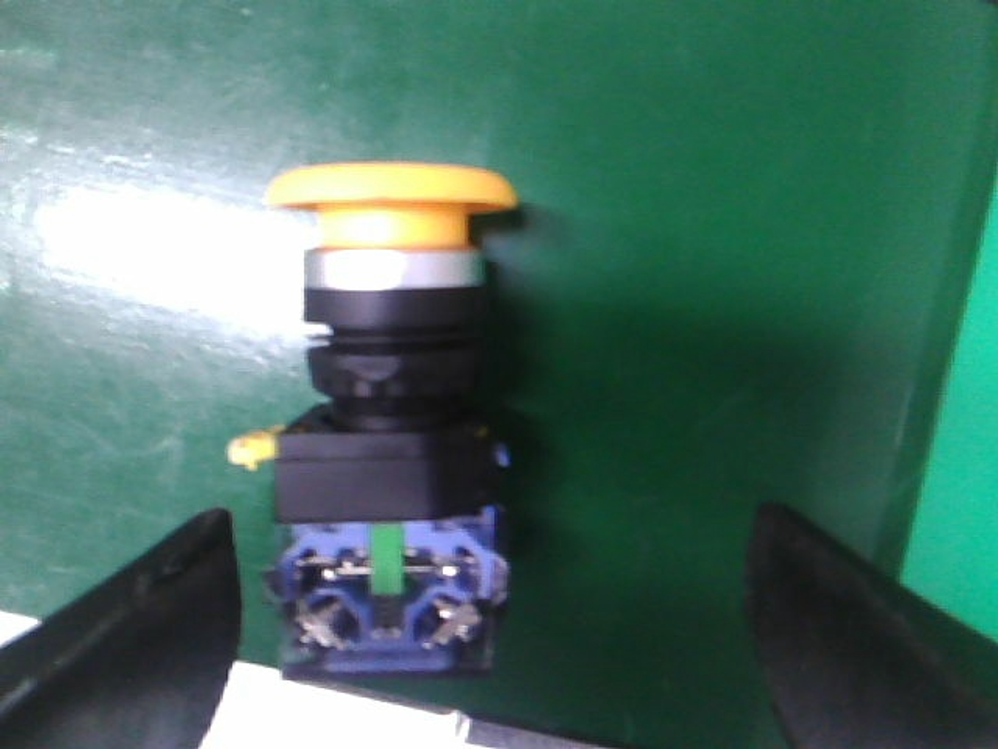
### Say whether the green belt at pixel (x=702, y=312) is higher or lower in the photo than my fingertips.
Higher

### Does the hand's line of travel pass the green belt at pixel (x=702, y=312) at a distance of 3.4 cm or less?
No

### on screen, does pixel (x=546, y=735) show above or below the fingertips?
Below

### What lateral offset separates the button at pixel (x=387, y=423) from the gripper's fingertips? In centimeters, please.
Left 1.8 cm

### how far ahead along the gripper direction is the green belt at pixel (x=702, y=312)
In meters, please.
0.041 m

